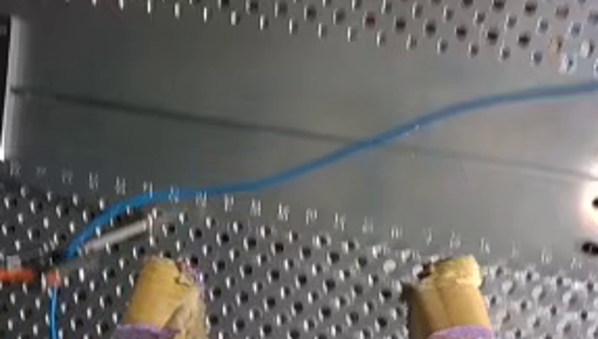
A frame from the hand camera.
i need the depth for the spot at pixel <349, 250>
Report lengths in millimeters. Roughly 436 mm.
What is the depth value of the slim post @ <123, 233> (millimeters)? Roughly 412 mm.
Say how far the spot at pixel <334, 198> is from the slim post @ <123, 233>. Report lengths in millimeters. Roughly 143 mm.
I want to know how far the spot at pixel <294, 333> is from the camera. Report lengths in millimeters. Roughly 447 mm.
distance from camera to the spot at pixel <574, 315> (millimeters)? Roughly 419 mm.
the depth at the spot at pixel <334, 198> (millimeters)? Roughly 433 mm.
